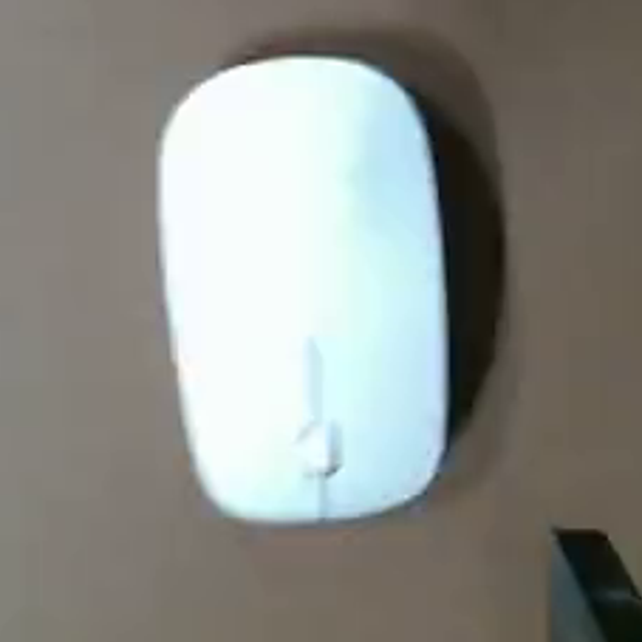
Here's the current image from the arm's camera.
The width of the mouse is 6 centimeters.
The distance between the lens and the mouse is 23 centimeters.
